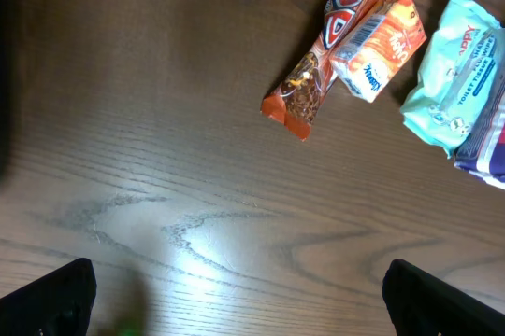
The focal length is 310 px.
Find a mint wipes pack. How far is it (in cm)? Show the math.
Pixel: (471, 43)
Edges: (423, 58), (488, 93)
Apparent span = √((488 - 423)² + (93 - 58)²) = 74 px
Real span ≈ 6.2 cm
Depth = focal length × real span / apparent span = 310 × 6.2 / 74 = 26.0 cm
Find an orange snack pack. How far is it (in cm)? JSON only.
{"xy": [378, 47], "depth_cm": 23.6}
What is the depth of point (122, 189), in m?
0.278
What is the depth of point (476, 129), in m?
0.262
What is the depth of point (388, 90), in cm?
29.0
